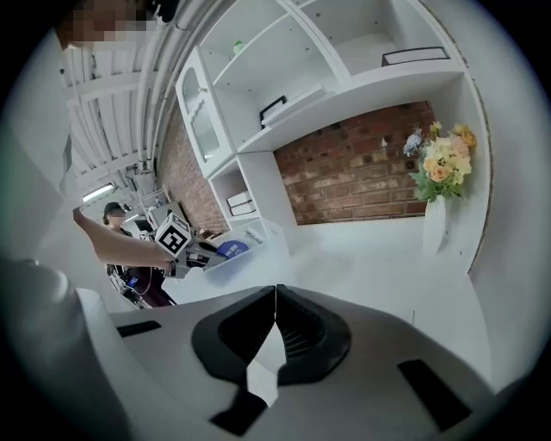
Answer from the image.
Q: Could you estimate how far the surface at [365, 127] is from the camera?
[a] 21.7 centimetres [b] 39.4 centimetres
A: [b]
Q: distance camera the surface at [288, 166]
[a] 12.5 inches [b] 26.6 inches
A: [b]
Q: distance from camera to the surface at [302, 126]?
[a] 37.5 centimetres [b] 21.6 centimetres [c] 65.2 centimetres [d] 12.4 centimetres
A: [a]
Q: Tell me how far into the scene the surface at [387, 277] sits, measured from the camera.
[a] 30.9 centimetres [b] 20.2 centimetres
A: [a]
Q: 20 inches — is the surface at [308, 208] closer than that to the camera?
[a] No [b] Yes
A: [a]
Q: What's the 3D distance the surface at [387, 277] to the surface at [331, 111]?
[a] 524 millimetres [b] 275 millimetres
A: [a]
